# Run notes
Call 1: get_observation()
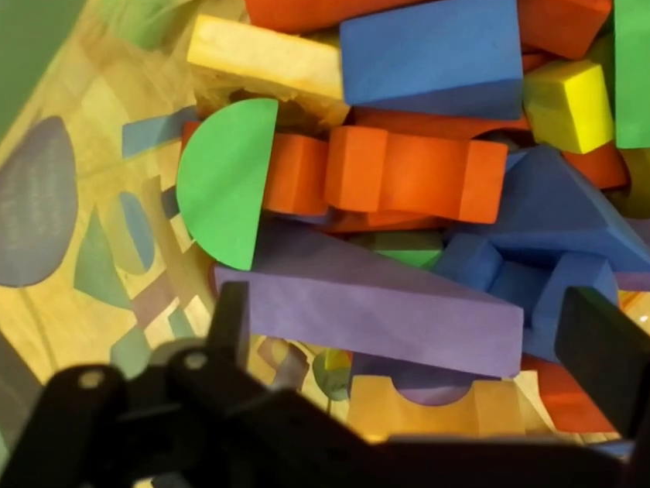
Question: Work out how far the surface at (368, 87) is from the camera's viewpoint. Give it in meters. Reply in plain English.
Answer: Somewhere near 0.242 m.

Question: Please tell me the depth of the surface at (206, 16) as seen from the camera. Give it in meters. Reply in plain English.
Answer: Estimated at 0.245 m.

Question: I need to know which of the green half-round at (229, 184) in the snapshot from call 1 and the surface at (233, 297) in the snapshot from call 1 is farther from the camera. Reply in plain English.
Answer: The more distant is the green half-round at (229, 184) in the snapshot from call 1.

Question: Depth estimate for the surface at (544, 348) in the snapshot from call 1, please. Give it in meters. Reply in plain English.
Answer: 0.261 m, roughly.

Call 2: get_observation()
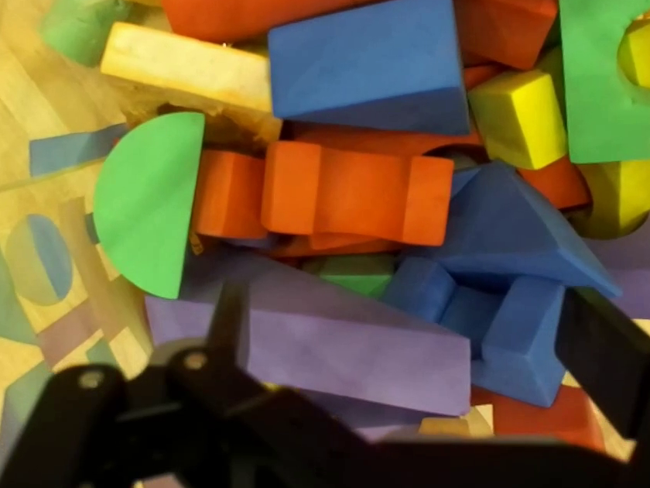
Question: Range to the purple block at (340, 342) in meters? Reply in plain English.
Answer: The purple block at (340, 342) sits about 0.242 m away.

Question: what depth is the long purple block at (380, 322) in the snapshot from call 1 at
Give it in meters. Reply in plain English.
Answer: Around 0.273 m.

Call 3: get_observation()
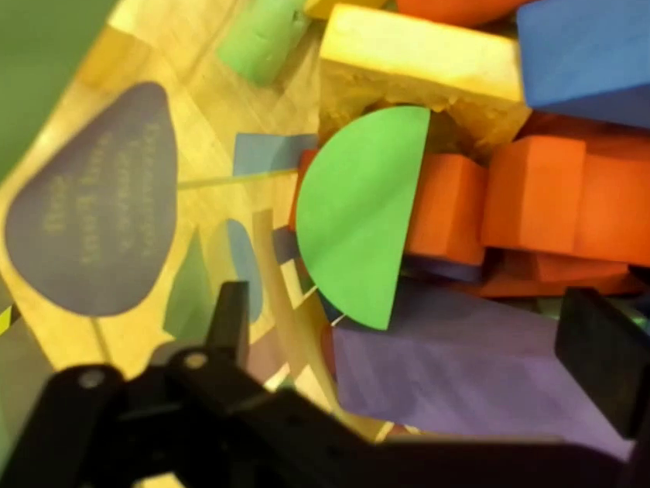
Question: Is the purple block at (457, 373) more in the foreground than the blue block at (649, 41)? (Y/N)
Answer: N

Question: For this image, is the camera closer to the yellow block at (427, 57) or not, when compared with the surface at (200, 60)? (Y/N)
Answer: Y

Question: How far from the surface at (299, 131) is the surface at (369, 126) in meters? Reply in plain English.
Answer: They're about 0.145 m apart.

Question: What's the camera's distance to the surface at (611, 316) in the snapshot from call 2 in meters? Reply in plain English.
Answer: It's roughly 0.140 m from the lens.

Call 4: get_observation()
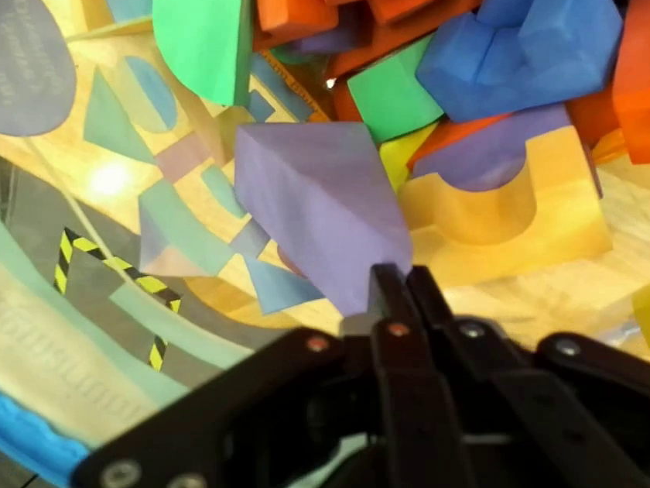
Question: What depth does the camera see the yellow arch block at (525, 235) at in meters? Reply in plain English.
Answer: I'd say 0.230 m.

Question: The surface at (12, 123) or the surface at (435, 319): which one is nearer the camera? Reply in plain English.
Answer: The nearer one is the surface at (435, 319).

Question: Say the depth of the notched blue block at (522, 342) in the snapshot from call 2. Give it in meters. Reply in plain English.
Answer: It's 0.220 m away.

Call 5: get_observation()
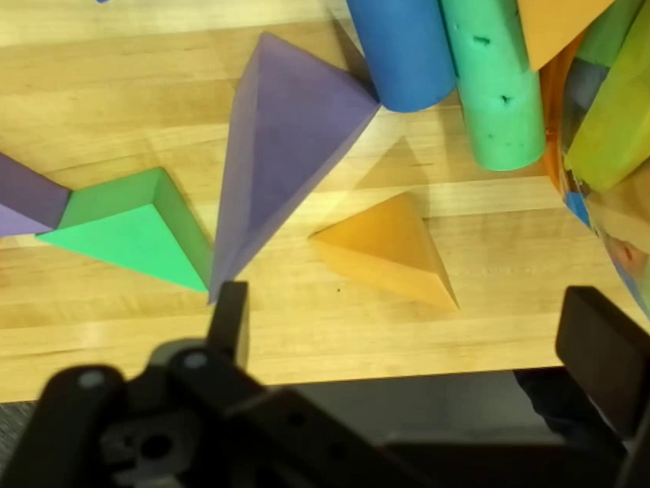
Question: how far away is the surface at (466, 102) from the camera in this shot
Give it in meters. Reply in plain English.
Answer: Estimated at 0.284 m.

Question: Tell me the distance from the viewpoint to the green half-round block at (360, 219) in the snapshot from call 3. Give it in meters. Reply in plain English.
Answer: 0.203 m from the camera.

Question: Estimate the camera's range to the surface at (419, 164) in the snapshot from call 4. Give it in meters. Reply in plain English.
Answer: Its depth is about 0.269 m.

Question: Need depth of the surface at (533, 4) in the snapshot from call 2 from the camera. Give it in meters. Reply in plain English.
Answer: Roughly 0.221 m from the viewpoint.

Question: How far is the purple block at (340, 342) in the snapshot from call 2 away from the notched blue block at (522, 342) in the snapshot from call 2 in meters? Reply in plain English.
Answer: I'd say 0.072 m.

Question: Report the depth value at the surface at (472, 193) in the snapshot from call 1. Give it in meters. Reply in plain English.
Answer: It's 0.261 m away.

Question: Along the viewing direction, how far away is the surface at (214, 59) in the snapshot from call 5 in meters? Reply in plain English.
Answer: That's 0.285 m.

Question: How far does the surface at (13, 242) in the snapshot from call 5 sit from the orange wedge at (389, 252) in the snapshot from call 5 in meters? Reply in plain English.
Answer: That's roughly 0.237 m.

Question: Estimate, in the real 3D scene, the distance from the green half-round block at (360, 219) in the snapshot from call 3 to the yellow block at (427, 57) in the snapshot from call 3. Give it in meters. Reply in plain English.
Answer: Roughly 0.059 m in a straight line.

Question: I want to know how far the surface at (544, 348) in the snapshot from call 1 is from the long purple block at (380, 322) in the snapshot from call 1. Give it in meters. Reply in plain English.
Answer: ~0.075 m

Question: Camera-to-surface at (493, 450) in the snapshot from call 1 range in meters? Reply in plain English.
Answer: Depth: 0.094 m.

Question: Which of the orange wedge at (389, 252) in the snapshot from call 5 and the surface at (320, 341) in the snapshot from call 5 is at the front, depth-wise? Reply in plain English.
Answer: Looks like the orange wedge at (389, 252) in the snapshot from call 5.

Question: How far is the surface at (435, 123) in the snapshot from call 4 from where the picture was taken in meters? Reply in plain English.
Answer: Depth: 0.277 m.

